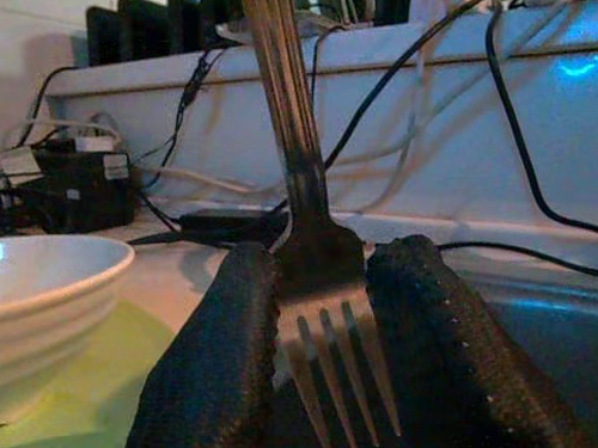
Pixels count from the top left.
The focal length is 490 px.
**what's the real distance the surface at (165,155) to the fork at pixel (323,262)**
61.9 cm

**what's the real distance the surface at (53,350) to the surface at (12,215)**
50.9 cm

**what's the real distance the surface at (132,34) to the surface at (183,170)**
25.5 cm

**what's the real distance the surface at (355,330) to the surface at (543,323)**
32.9 cm

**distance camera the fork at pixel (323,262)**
11.6 cm

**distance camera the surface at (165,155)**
69.2 cm

